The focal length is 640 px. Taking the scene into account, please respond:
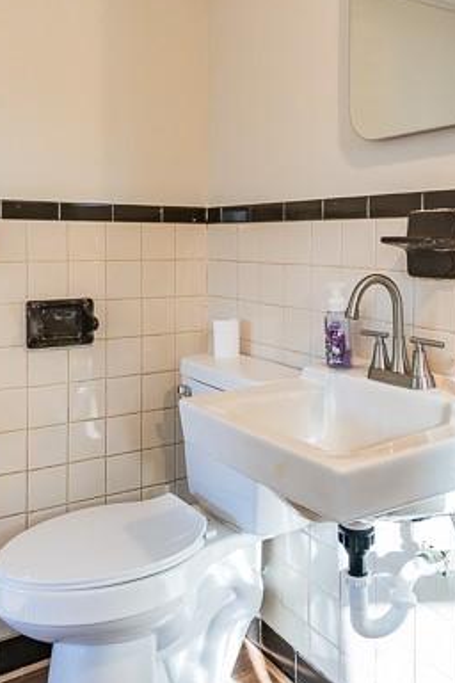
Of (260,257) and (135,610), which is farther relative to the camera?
(260,257)

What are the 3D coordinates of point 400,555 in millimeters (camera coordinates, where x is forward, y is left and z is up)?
(1432, -373, -457)

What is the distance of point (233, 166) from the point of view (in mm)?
1895

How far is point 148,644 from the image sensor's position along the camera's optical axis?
149 cm

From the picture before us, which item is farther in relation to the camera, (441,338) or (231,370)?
(231,370)

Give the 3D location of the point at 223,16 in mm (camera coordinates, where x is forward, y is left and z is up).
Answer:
(1886, 14, 999)

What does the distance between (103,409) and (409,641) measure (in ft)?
3.19

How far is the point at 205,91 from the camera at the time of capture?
1977 millimetres

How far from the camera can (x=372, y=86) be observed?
1.42 meters

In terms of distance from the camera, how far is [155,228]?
1915mm

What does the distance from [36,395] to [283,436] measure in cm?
91

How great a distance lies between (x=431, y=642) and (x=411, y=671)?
0.10m

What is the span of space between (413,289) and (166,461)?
3.26 feet

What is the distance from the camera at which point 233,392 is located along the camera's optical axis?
4.64ft

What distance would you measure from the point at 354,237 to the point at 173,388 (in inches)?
30.6

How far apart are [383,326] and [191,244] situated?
0.76 meters

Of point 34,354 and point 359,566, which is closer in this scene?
point 359,566

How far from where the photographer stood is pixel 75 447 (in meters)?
1.84

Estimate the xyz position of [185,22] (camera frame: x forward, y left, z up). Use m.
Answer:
(1.91, 0.13, 1.00)

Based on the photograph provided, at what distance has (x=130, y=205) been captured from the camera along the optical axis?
73.3 inches

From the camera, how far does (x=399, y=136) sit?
4.48 feet
